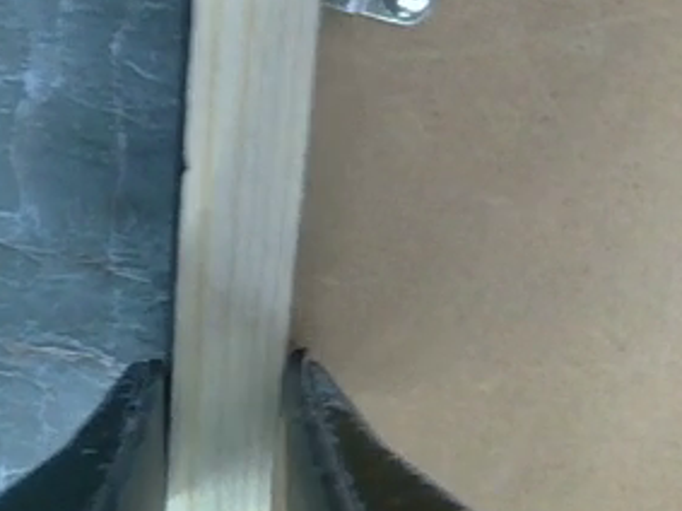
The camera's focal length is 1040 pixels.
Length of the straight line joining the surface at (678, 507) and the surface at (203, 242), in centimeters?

roughly 10.5 centimeters

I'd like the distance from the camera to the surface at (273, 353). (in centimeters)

roughly 14.4 centimeters

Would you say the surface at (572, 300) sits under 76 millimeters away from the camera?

no

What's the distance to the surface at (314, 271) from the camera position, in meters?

roughly 0.157 meters

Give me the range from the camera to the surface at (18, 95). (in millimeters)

roughly 140 millimeters

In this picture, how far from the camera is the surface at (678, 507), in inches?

roughly 7.5 inches

